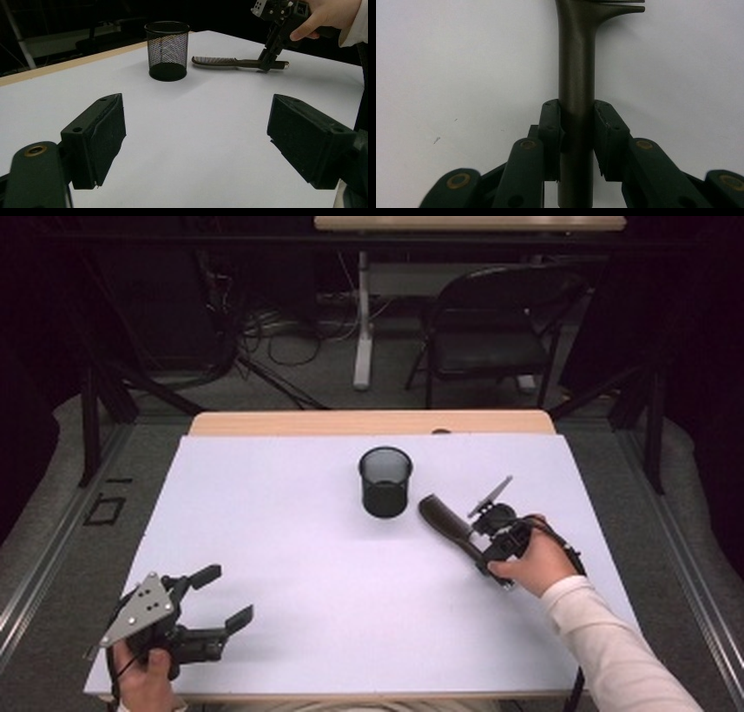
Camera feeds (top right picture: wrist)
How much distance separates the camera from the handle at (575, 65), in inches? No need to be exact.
3 in

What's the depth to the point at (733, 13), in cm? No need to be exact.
11 cm

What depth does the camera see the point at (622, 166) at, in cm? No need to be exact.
7 cm

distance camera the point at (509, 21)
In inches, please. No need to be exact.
4 in

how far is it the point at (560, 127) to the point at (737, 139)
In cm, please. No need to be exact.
11 cm

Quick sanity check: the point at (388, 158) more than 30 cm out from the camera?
No

